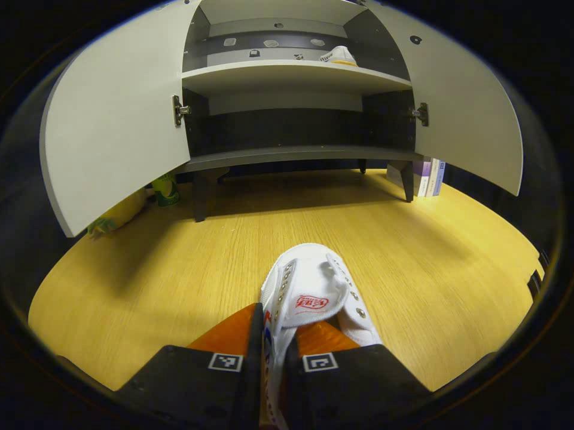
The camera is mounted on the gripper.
Where in the image do you see the shoe cabinet, and how far from the camera (in inches)? Answer: [279, 78], 12.8 inches
Can you tell me which is farther away, the white canvas shoe at pixel [312, 295] or the point at [272, 248]? Answer: The point at [272, 248]
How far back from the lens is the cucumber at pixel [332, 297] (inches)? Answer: The camera can't see the cucumber from here.
